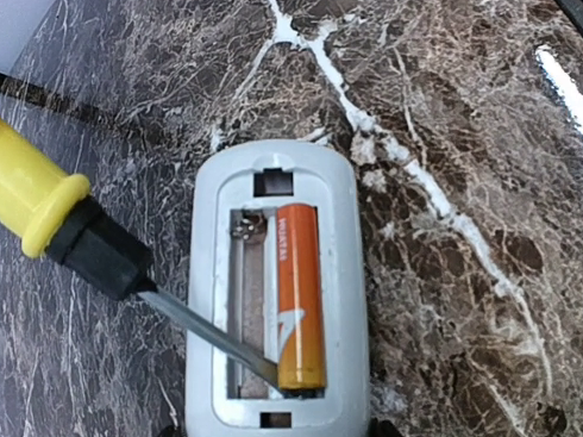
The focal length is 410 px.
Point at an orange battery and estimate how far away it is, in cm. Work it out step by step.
Position in the image: (299, 285)
Opposite edges: (298, 204), (302, 391)
Apparent size = sqrt((302 - 298)**2 + (391 - 204)**2) = 187 px
True size ~ 4.2 cm
Distance from the camera = focal length * true size / apparent size = 410 * 4.2 / 187 = 9.2 cm
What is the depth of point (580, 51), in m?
0.105
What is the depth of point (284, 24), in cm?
19.1
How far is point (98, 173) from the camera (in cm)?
28.4
